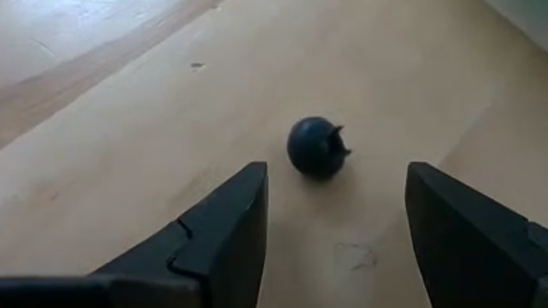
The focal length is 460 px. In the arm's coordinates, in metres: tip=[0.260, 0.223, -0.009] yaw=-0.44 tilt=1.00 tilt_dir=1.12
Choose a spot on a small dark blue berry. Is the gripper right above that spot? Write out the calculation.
Small dark blue berry: pixel (315, 148)
Spot straight below the gripper: (343, 203)
Gap right in the picture ~ -0.008 m
Gap up in the picture ~ 0.012 m
Picture right, in the arm's axes = (cos(yaw), sin(yaw)) = (cos(-0.44), sin(-0.44)) = (0.905, -0.426)
Picture up, in the arm's axes = (-sin(yaw), cos(yaw)) = (0.426, 0.905)
Move = gap right * picture right + gap up * picture up = -0.008 * (0.905, -0.426) + 0.012 * (0.426, 0.905) = (-0.002, 0.014) m
Goal = tip + move = (0.260, 0.223) + (-0.002, 0.014) = (0.258, 0.237) m
Length of the move = sqrt((-0.002)**2 + 0.014**2) = 0.014 m
Lined up (within 0.02 m)? 0.014 < 0.02, so yes
